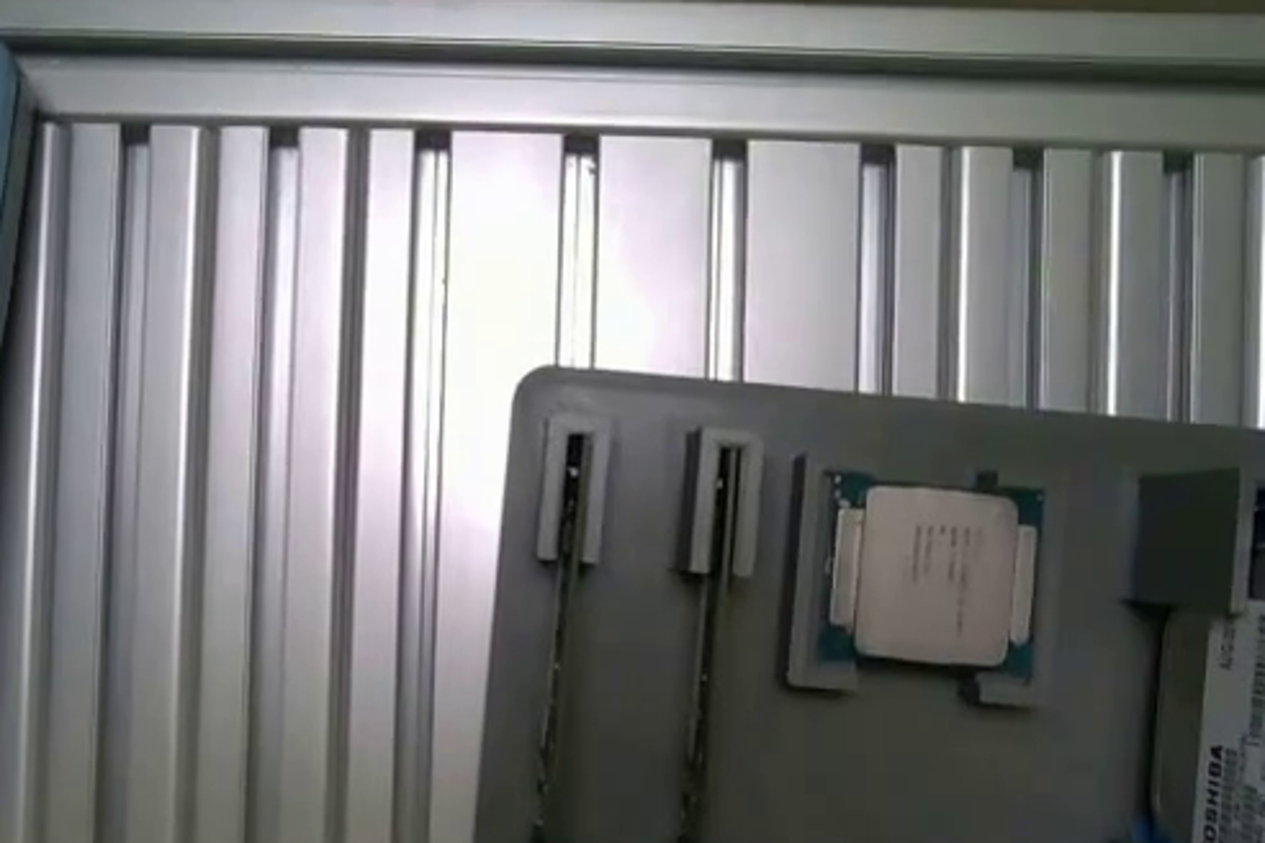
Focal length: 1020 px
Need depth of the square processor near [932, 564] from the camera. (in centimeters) 24.5 centimeters
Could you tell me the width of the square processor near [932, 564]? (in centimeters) 5.0 centimeters
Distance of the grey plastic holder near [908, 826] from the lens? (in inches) 10.1 inches
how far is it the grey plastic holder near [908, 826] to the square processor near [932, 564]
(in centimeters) 6.8 centimeters
